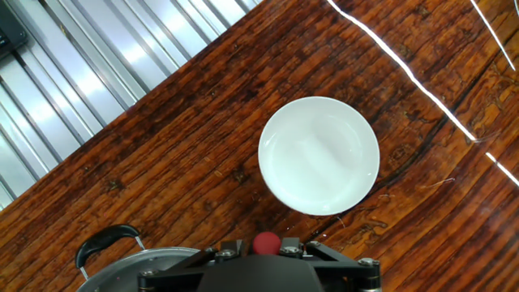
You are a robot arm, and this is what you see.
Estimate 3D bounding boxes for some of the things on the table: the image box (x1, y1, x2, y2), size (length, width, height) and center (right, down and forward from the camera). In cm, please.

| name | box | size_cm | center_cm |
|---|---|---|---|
| white bowl | [259, 97, 380, 216] | [15.2, 15.0, 6.4] | [7.7, 1.7, 50.6] |

